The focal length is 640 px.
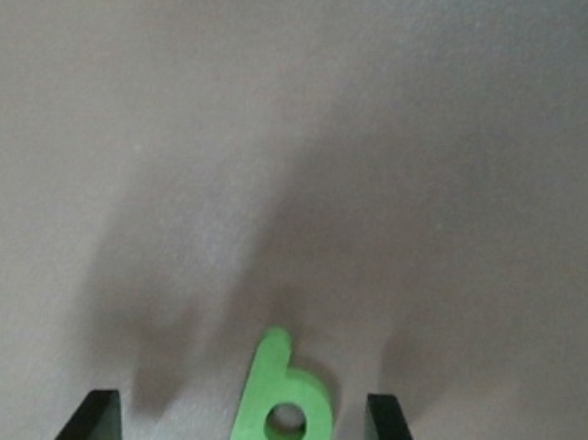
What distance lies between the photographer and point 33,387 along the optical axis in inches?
6.77

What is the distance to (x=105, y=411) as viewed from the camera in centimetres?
15.0

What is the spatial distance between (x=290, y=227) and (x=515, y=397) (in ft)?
0.237

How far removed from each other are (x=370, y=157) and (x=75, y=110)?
77 millimetres

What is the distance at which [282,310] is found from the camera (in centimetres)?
16.7

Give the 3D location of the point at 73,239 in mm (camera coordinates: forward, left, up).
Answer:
(168, 58, -5)

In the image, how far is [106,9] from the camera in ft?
0.533

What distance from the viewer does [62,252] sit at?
168 mm

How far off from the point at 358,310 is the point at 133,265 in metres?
0.060

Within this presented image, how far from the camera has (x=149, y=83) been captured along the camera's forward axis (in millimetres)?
164

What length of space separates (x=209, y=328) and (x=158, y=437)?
33 mm

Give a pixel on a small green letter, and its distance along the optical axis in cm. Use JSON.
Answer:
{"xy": [280, 404], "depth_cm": 16.9}

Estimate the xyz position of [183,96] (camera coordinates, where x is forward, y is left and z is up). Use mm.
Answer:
(163, 29, 32)

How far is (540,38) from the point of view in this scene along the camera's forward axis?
15.8 cm

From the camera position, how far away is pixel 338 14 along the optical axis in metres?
0.160
